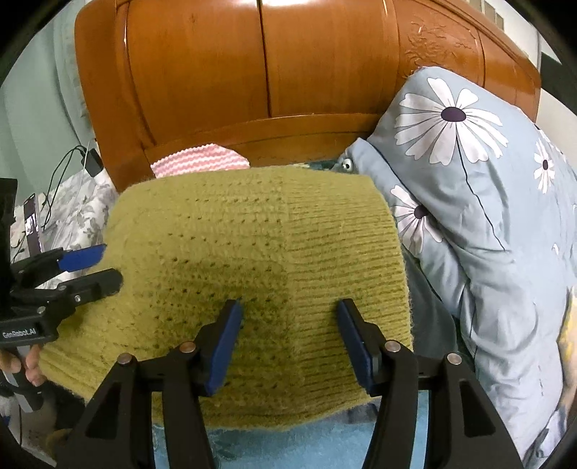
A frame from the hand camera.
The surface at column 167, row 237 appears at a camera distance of 126 mm.
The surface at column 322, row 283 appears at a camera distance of 115 mm.
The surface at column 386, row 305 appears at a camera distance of 111 mm.
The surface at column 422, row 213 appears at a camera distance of 300 mm.
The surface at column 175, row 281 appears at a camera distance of 116 mm.
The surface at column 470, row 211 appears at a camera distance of 222 mm.
